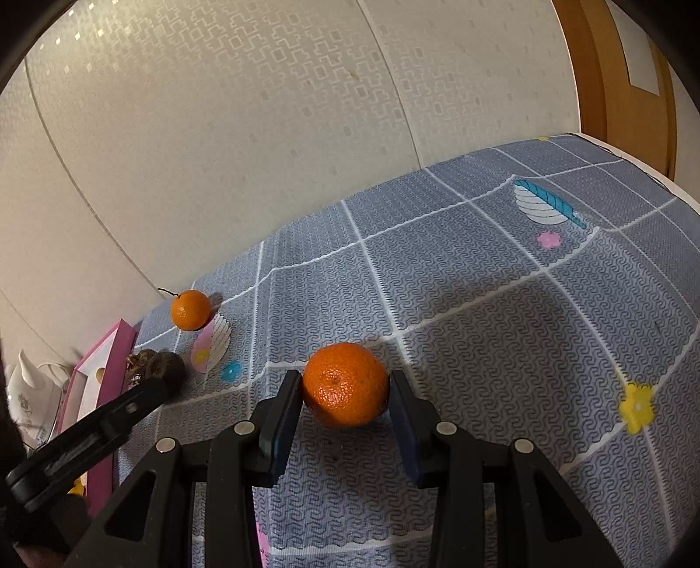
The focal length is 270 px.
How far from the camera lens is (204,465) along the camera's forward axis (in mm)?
63

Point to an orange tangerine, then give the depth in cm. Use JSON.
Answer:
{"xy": [346, 390], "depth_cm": 10.1}

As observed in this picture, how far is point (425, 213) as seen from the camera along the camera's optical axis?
22.0 cm

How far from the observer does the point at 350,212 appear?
0.265 m

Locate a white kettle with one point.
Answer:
(31, 393)

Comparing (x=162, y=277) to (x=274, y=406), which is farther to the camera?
(x=162, y=277)

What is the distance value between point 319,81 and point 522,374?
0.297m

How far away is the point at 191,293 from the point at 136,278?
16.8 centimetres

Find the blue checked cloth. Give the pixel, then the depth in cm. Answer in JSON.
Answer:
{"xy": [481, 306], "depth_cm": 14.0}

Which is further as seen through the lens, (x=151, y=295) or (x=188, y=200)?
(x=151, y=295)

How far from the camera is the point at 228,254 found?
311 millimetres

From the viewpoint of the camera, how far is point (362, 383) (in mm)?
103

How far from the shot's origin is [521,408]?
96mm

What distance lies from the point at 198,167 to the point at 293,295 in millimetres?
186

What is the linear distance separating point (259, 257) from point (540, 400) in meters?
0.271

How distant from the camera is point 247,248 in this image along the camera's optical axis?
12.31 inches

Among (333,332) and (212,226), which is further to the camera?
(212,226)

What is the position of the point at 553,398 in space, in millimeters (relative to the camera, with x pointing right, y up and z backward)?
(95, -43, -90)

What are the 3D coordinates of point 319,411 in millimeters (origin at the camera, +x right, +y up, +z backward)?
(-10, -44, -105)

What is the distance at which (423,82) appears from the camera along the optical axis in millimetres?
215
